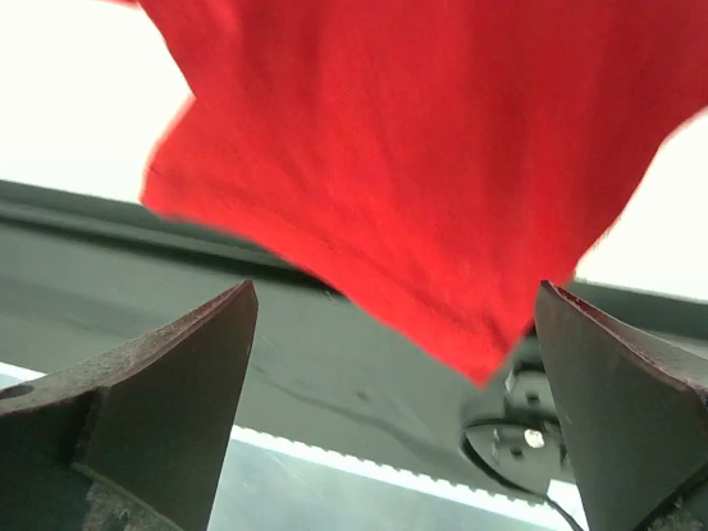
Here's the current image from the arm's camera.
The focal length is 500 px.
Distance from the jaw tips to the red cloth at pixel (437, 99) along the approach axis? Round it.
0.07 meters
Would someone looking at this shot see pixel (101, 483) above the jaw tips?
no
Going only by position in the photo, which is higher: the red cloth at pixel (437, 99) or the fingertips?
the red cloth at pixel (437, 99)
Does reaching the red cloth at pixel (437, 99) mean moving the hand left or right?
right
